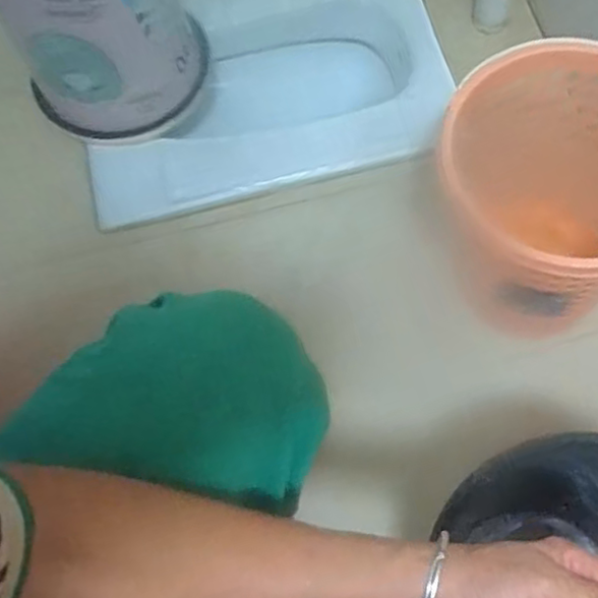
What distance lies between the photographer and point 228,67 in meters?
1.227

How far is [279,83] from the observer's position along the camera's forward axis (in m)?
1.241

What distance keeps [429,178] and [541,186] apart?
168mm

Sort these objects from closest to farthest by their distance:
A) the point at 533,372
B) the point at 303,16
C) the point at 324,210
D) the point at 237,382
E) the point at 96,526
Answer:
the point at 96,526, the point at 237,382, the point at 533,372, the point at 324,210, the point at 303,16

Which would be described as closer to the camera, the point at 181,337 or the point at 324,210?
the point at 181,337

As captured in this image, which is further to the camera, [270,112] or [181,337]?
[270,112]

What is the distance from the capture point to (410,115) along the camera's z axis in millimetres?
1042

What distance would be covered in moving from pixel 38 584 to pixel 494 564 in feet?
0.732

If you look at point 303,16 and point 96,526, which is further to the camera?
point 303,16

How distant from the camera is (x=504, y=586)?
337mm

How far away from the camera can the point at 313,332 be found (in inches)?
35.44

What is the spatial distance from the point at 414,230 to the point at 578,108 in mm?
262

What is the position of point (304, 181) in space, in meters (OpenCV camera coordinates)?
(0.013, -0.166, 1.020)

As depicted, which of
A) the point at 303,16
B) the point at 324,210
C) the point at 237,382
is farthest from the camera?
the point at 303,16

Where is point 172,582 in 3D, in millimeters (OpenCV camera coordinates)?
(-61, 140, 336)

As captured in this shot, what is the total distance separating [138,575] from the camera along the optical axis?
33.4cm

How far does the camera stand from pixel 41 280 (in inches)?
40.99

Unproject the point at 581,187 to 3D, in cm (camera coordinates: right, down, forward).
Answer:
(35.9, -14.0, 84.8)

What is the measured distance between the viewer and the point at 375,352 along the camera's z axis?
2.854 feet

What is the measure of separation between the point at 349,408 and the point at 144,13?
1.869ft

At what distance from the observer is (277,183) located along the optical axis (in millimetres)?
1023

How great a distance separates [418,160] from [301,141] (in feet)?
0.569

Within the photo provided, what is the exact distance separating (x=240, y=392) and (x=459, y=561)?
15.1 cm
